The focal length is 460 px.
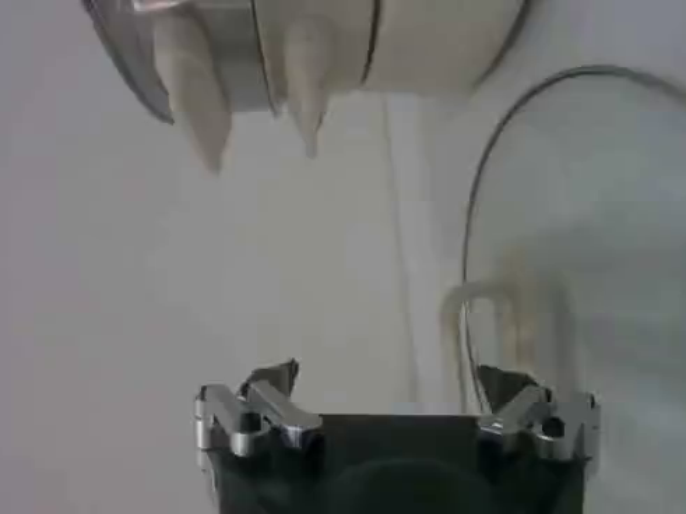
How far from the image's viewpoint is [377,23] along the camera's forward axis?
0.234m

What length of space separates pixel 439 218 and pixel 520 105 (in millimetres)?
191

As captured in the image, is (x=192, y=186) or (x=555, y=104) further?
(x=192, y=186)

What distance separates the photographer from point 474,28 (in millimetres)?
241

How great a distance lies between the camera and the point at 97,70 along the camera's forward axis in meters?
0.619

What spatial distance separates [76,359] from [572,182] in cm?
61.2

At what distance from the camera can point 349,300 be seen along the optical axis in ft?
2.021

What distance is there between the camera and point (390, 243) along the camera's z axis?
621 millimetres

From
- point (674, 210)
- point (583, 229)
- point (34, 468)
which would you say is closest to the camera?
point (674, 210)

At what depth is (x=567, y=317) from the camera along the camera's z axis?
247 millimetres

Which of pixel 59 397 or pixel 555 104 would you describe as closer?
pixel 555 104

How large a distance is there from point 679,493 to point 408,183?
0.416 meters

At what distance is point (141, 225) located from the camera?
24.07 inches

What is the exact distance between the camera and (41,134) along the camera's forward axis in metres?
0.612

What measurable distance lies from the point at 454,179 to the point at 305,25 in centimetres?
21.5

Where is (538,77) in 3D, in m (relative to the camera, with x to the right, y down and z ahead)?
(0.108, -0.099, 0.248)

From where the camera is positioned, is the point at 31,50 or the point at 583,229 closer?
the point at 583,229

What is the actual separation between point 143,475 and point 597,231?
0.612 metres

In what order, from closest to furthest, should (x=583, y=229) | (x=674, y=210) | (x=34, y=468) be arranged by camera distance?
(x=674, y=210) < (x=583, y=229) < (x=34, y=468)

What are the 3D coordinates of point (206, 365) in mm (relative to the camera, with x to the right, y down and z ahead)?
(-177, 140, 606)

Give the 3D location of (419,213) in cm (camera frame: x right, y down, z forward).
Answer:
(8.7, -4.9, 51.7)

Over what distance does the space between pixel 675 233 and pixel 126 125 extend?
62.7 centimetres

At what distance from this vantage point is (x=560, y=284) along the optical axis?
251 millimetres
